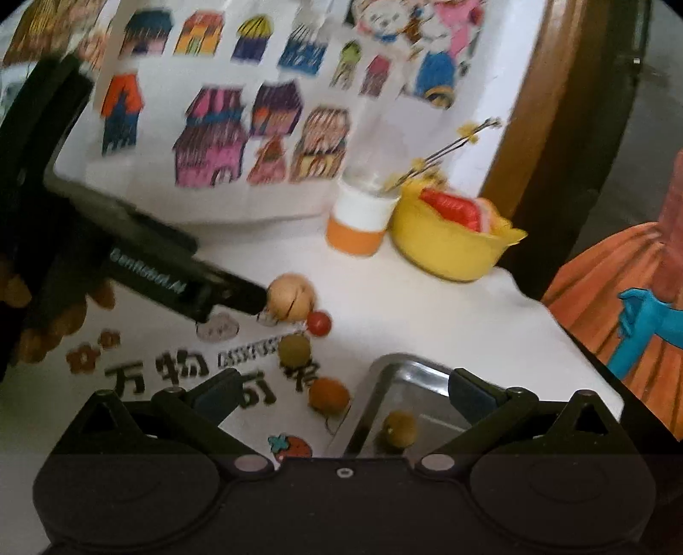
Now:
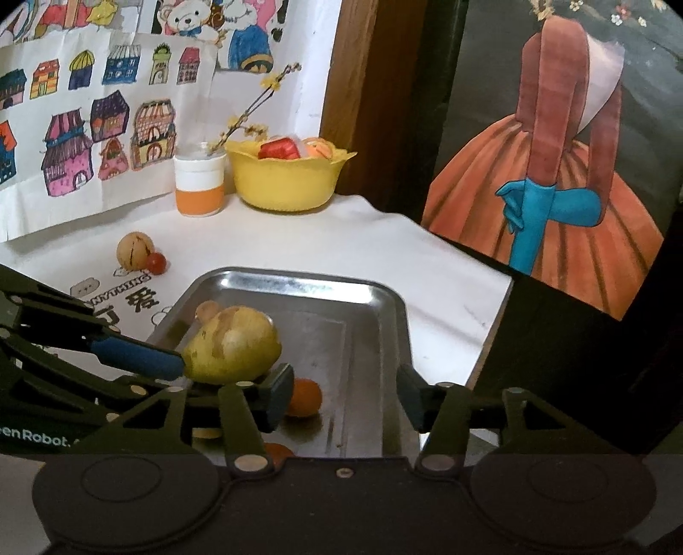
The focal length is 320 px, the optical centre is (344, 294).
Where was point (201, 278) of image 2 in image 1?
[381, 362]
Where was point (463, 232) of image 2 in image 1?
[576, 323]
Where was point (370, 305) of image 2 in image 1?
hidden
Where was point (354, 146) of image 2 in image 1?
[515, 217]
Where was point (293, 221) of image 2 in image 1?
[451, 291]
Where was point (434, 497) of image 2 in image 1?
on the gripper
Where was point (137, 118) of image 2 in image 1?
[308, 122]
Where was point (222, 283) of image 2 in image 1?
[403, 375]
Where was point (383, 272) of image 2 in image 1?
[536, 382]
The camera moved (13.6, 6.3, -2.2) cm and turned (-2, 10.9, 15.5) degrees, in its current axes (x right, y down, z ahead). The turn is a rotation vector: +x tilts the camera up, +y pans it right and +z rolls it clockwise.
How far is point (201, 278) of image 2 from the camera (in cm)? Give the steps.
Match in image 1: (381, 362)
Lens distortion: too large to triangulate
Estimated depth ≈ 29.9 cm
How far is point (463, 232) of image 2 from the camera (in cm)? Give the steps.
Match in image 1: (576, 323)
Lens distortion: too large to triangulate
Estimated depth ≈ 73.0 cm
